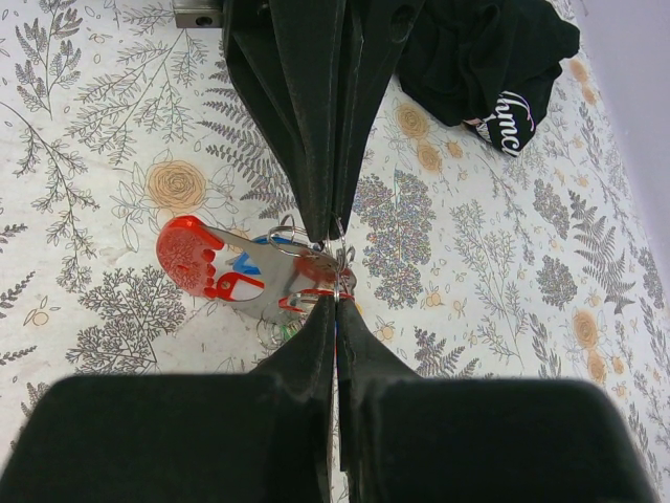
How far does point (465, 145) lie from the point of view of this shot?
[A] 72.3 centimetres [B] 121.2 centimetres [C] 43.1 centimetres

C

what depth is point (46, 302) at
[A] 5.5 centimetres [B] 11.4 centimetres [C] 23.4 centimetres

C

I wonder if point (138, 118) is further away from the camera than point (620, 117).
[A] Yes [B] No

B

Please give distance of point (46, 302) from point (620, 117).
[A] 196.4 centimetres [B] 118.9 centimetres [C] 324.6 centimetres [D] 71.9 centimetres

D

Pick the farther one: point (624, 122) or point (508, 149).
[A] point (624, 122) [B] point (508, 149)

A

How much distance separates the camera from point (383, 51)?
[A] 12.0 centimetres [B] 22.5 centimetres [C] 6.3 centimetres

A

